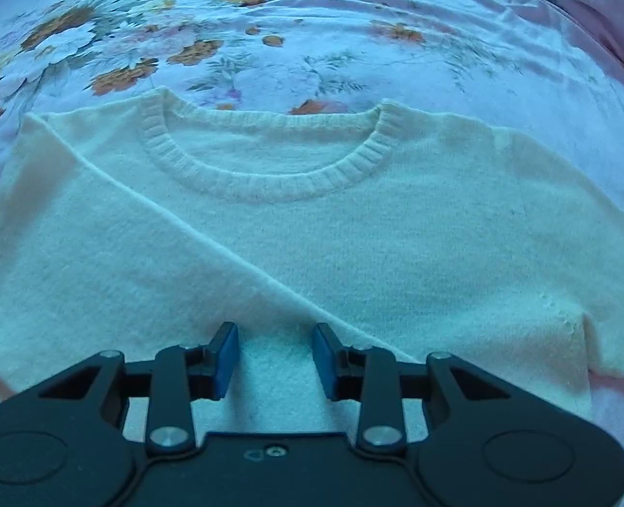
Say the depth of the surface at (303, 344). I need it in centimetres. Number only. 15
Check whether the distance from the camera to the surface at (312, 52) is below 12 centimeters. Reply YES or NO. NO
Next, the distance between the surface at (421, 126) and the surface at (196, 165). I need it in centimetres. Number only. 15
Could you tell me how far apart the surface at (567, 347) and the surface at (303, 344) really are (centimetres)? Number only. 14
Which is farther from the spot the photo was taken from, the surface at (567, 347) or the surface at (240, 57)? surface at (240, 57)
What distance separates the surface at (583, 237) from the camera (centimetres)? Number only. 20
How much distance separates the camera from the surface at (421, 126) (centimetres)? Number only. 23
